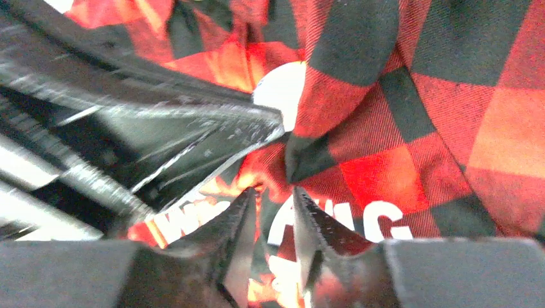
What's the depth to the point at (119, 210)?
12.3 cm
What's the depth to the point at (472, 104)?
12.7 cm
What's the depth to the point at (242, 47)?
17.2 cm
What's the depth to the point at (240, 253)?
8.8 cm
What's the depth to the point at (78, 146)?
9.9 cm
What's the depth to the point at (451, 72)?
12.7 cm
